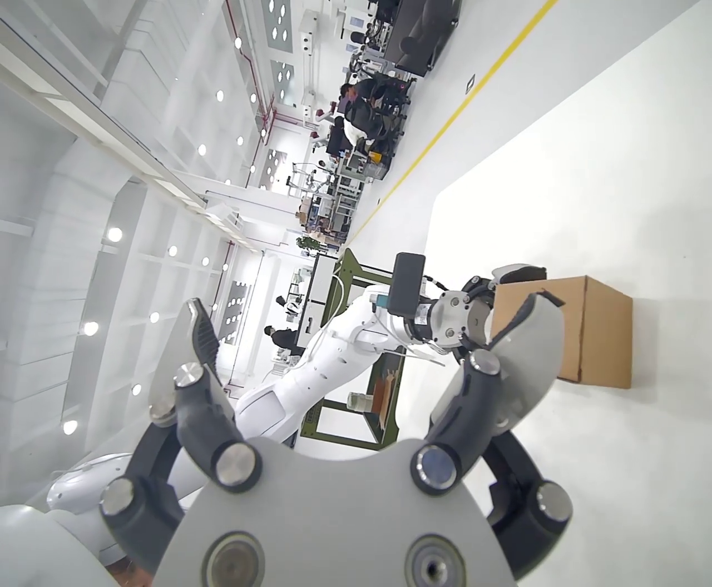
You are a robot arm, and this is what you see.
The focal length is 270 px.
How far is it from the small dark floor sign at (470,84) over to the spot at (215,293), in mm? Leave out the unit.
6706
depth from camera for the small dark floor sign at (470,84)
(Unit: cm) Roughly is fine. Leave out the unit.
197
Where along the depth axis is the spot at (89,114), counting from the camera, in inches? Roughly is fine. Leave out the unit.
114
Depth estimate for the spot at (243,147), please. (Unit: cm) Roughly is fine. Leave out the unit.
629
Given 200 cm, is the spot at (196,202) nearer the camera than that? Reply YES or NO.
NO.
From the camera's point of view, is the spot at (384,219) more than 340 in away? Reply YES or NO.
NO.
